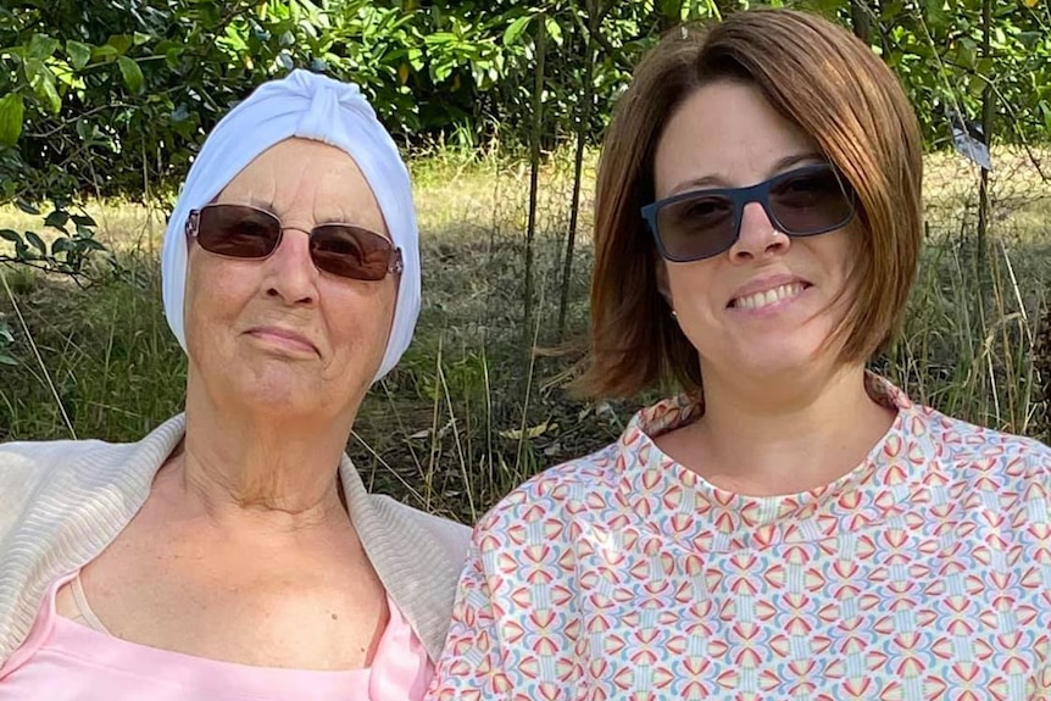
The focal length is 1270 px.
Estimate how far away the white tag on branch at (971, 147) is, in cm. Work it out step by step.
Edge pixels: (954, 117), (991, 170)
Actual span ~ 14.7 cm
Span in the image = sqrt((991 - 954)**2 + (170 - 117)**2) = 65 px
Depth = focal length * actual span / span in the image = 1270 * 14.7 / 65 = 287.2 cm
